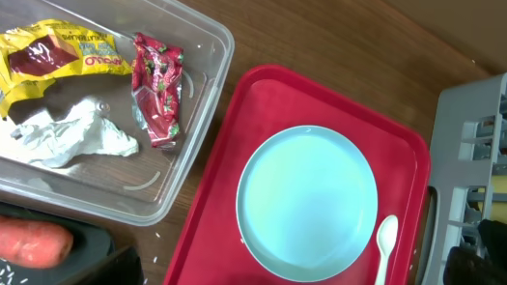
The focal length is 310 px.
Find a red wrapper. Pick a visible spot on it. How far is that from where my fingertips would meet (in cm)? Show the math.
Where the fingertips would meet: pixel (293, 263), depth ≈ 9.5 cm
Red wrapper: pixel (156, 64), depth ≈ 32.7 cm
Ahead = object depth − fingertip depth = 32.7 − 9.5 = 23.2 cm
Right of the fingertips ≈ -14.5 cm
Down from the fingertips ≈ -12.6 cm
Total distance = √(ahead² + right² + down²) = √(23.2² + (-14.5)² + (-12.6)²) = 30.1 cm
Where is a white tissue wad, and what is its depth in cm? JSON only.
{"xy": [84, 133], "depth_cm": 29.1}
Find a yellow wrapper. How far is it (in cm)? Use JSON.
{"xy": [47, 50], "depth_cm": 26.8}
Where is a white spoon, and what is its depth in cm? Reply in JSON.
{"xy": [388, 228], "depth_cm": 42.2}
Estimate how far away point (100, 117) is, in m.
0.31
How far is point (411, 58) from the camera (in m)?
0.49
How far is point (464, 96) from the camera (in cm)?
45.8
